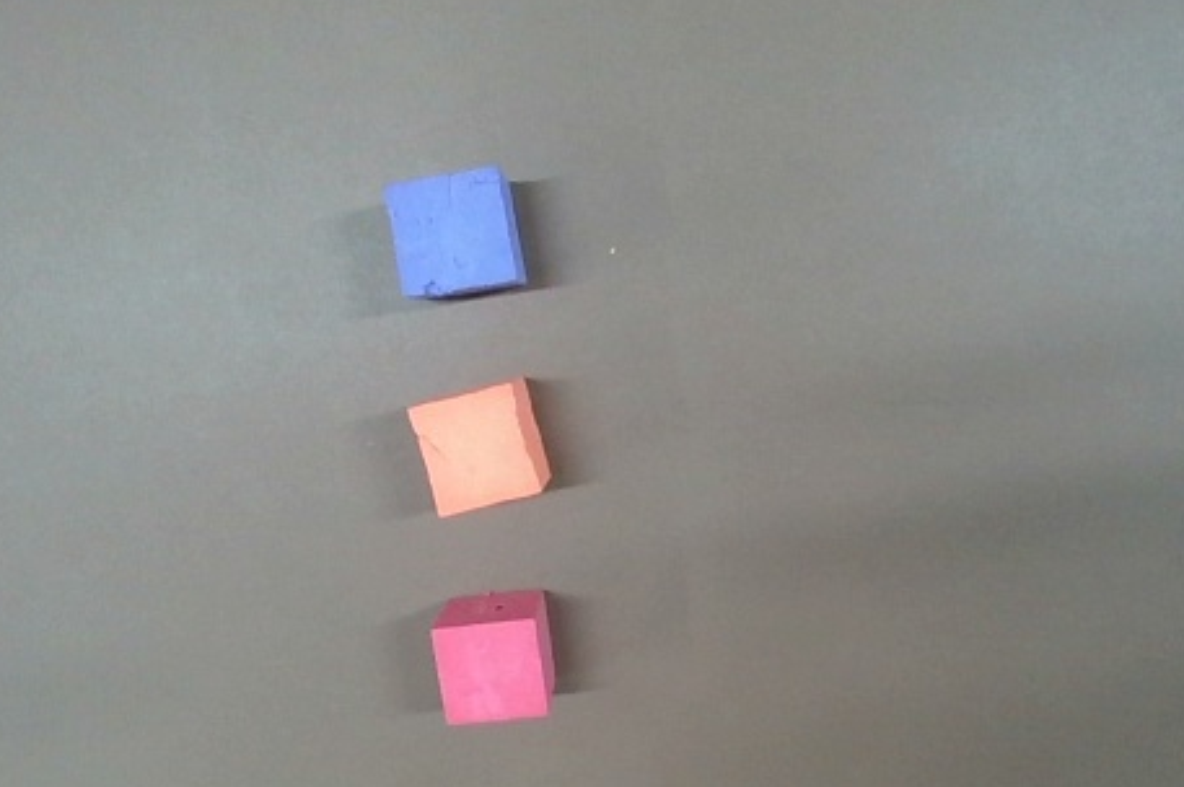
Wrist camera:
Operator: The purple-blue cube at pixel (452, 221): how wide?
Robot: About 2.6 inches.
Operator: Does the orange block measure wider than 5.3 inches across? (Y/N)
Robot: N
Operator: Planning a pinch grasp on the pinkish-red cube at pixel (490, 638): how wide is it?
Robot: Close to 2.6 inches.
